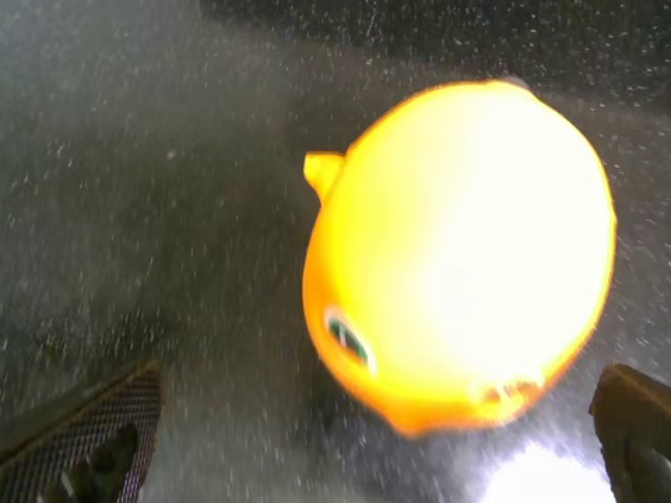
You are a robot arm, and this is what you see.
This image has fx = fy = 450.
front-most of the surface at column 297, row 88, the orange toy located at column 464, row 252	orange toy located at column 464, row 252
the surface at column 285, row 391 depth (centimeters)	20.2
the surface at column 308, row 389 depth from viewpoint (centimeters)	20.1
the surface at column 309, row 35 compared to the surface at column 171, row 474, nearer	surface at column 171, row 474
the surface at column 460, row 440 depth (centimeters)	18.9
depth to the surface at column 220, row 214 (centimeters)	22.5
